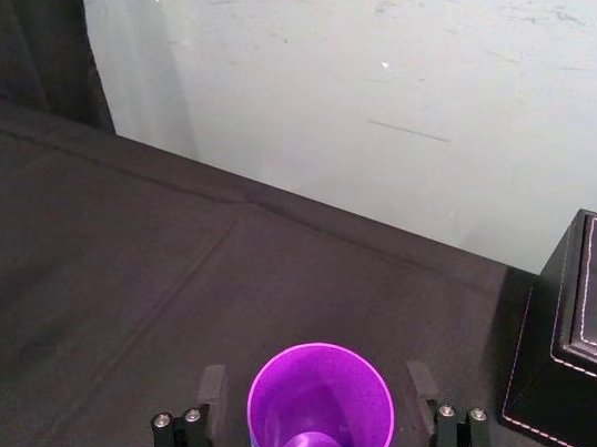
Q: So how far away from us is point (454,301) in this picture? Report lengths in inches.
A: Roughly 14.3in from the viewpoint.
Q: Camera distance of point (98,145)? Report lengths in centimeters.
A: Looks like 52.8cm.
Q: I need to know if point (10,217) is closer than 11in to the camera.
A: nope
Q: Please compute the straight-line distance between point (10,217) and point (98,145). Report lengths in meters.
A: About 0.139m apart.
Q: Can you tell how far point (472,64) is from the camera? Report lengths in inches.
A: Depth: 21.9in.
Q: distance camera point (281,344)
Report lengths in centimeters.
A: 33.2cm from the camera.
